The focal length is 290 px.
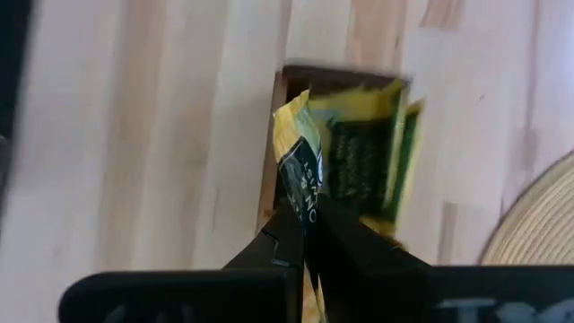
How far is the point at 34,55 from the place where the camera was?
0.697 ft

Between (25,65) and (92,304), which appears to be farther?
(25,65)

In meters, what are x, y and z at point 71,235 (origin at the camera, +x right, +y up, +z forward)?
(-0.155, -0.055, 0.209)

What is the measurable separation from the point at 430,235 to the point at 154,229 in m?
0.201

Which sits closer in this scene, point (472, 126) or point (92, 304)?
point (92, 304)

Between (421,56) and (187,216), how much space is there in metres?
0.209

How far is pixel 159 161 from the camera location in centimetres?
21.2

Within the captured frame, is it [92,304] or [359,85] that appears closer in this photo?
[92,304]

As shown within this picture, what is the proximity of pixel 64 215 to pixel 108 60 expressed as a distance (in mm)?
118

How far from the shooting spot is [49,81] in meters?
0.212

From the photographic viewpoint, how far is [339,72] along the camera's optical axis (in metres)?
0.216

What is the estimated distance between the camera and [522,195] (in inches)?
8.47

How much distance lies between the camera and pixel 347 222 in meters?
0.080

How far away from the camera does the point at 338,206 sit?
0.301ft

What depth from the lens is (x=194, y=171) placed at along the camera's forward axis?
212mm

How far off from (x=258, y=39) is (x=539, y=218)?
24.6 centimetres

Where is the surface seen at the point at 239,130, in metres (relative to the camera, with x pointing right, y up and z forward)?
(-0.034, 0.021, 0.214)
